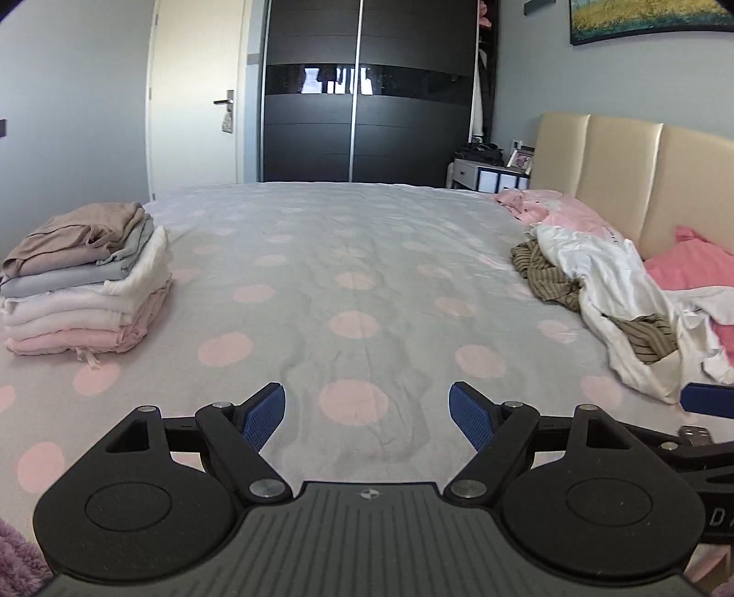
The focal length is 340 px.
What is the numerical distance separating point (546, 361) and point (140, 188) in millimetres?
2896

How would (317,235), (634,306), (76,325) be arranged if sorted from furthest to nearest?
(317,235) > (634,306) > (76,325)

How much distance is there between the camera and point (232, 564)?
0.039 m

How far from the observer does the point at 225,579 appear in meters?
0.036

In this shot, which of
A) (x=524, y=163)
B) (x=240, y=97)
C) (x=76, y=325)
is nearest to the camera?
(x=76, y=325)

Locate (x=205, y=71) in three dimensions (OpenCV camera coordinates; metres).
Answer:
(-1.255, -1.790, 1.956)

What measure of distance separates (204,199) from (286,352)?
1.113 meters

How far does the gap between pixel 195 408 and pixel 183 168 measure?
2.667 m

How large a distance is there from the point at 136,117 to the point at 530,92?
9.363 ft

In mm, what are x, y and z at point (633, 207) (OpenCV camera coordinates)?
(1007, -375, 984)

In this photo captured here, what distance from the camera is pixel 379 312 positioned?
529mm

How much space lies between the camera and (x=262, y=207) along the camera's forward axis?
110.0 cm

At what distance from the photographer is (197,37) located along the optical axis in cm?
179.6

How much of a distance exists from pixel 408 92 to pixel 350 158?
69.0 centimetres

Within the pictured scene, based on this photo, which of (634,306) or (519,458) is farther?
(634,306)

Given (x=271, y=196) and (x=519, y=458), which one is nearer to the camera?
(x=519, y=458)

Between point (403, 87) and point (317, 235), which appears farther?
point (403, 87)

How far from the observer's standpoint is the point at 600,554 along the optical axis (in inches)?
1.38

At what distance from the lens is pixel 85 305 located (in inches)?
12.78

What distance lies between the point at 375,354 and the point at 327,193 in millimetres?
1094

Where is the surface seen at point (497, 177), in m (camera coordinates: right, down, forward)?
(0.748, -0.748, 1.810)

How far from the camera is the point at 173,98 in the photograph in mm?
2014

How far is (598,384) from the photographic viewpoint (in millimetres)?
390
